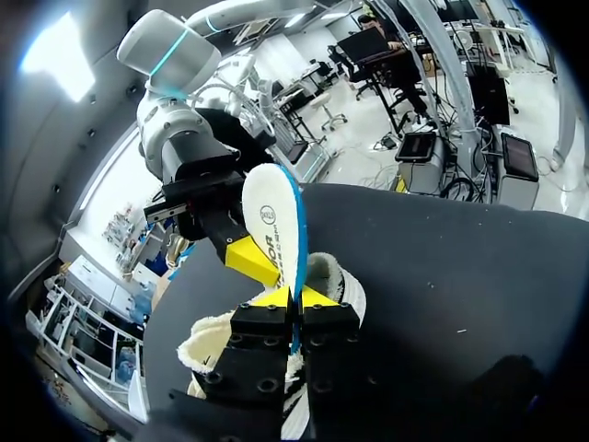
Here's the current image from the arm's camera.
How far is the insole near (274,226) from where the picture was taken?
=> 11.7 centimetres
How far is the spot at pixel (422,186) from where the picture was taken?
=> 85.1 centimetres
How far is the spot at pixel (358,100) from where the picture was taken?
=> 281.4 centimetres
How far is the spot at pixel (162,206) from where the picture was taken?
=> 13.0 centimetres
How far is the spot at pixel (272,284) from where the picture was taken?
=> 13.0 centimetres
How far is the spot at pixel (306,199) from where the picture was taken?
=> 33.0 centimetres
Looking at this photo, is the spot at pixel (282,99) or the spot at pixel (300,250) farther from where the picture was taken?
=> the spot at pixel (282,99)
